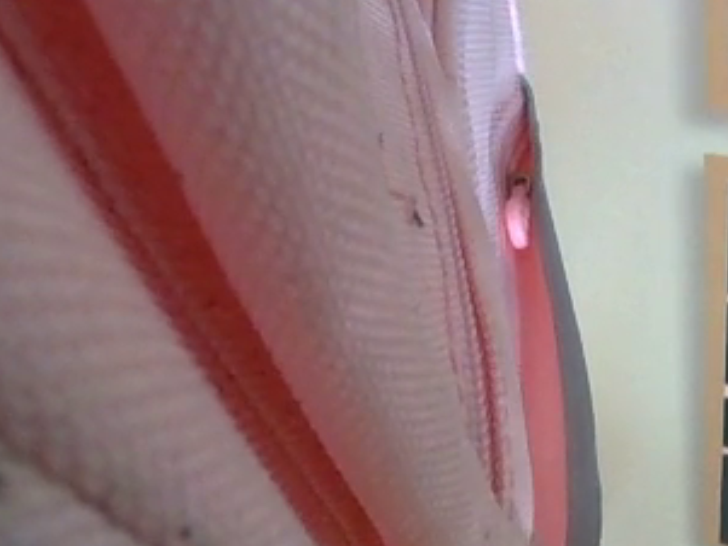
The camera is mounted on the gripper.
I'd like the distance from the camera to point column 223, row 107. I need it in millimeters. 62 millimetres
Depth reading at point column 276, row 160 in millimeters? 64 millimetres
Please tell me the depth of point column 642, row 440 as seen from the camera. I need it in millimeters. 570 millimetres
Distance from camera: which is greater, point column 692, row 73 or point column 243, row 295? point column 692, row 73
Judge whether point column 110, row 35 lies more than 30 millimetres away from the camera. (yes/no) yes
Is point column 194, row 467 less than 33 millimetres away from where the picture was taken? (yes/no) no
